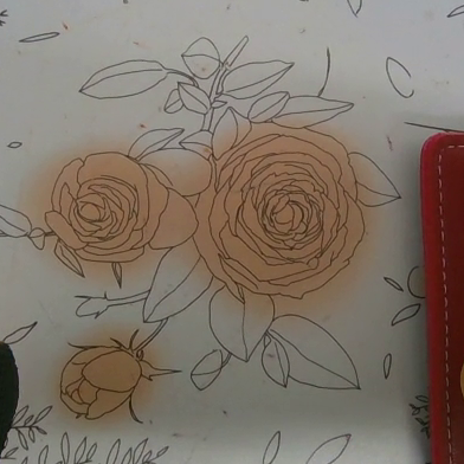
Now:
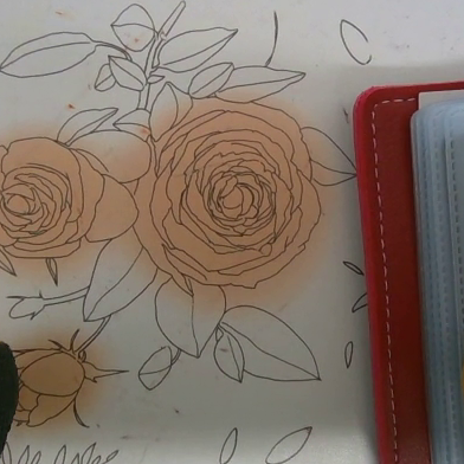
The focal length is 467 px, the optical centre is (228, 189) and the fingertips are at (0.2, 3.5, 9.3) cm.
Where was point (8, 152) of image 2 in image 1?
[84, 164]
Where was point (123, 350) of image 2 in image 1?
[178, 351]
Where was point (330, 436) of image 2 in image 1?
[368, 444]
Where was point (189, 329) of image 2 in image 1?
[240, 334]
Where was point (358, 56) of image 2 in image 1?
[401, 90]
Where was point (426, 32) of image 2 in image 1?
out of view
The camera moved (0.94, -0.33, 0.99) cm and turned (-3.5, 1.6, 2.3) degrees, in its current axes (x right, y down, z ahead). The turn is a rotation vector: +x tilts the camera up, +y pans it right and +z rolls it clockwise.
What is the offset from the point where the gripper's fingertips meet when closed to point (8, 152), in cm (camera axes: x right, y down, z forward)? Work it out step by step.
Match in image 1: (84, 164)
Lens distortion: small
Corrected for the turn = (84, 164) rotated by (3.5, -1.6, -2.3) degrees = (67, 141)
Disparity in x = 67 - 8 = 59 px
Pixels from centre = 67 - 228 = -161 px
Depth = (focal length * move right - pixels from centre * move ahead) / disparity = (467 * 0.94 - (-161) * 0.99) / 59 = (438.98 - (-159.39)) / 59 = 598.37 / 59 = 10.1 cm
Right of the camera = (x - centre x) * depth / focal length = (8 - 228) * 10.1 / 467 = -4.8 cm
Down from the camera = (y - centre y) * depth / focal length = (152 - 189) * 10.1 / 467 = -0.8 cm
Offset = (right, down, depth) - fingertips = (-4.8, -0.8, 10.1) - (0.2, 3.5, 9.3) = (-5.0, -4.3, 0.8) cm
Between the fingers? no
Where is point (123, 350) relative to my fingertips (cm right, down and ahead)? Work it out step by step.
Match in image 1: (178, 351)
Lens distortion: small
Corrected for the turn = (178, 351) rotated by (3.5, -1.6, -2.3) degrees = (172, 322)
Disparity in x = 172 - 123 = 49 px
Pixels from centre = 172 - 228 = -56 px
Depth = (focal length * move right - pixels from centre * move ahead) / disparity = (467 * 0.94 - (-56) * 0.99) / 49 = (438.98 - (-55.44)) / 49 = 494.42 / 49 = 10.1 cm
Right of the camera = (x - centre x) * depth / focal length = (123 - 228) * 10.1 / 467 = -2.3 cm
Down from the camera = (y - centre y) * depth / focal length = (350 - 189) * 10.1 / 467 = 3.5 cm
Offset = (right, down, depth) - fingertips = (-2.3, 3.5, 10.1) - (0.2, 3.5, 9.3) = (-2.5, 0.0, 0.8) cm
Between the fingers? maybe
